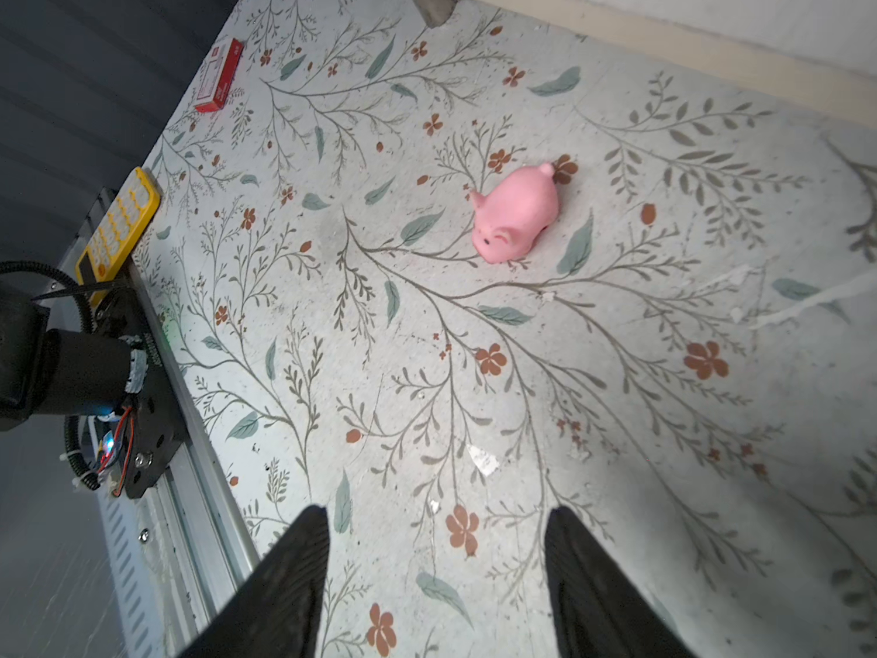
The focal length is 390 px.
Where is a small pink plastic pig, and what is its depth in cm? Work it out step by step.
Position in the image: (518, 210)
Edge pixels: (474, 222), (559, 205)
Size in pixels = sqrt((559 - 474)^2 + (222 - 205)^2) = 87 px
Real size: about 3.9 cm
Depth = focal length * real size / size in pixels = 390 * 3.9 / 87 = 17.5 cm
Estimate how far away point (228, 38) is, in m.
0.408
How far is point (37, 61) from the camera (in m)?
0.428
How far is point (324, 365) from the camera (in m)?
0.248
